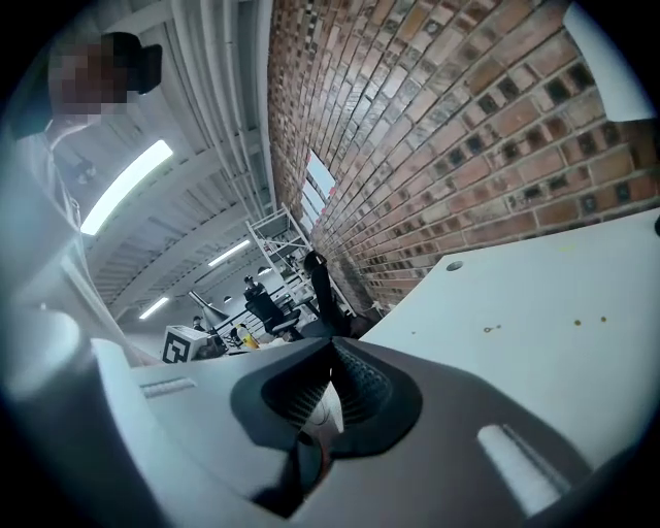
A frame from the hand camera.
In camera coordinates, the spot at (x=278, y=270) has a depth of 2.12 m.
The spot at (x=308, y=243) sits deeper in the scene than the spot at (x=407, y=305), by 1.78 m.
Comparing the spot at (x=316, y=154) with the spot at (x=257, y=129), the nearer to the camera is the spot at (x=316, y=154).
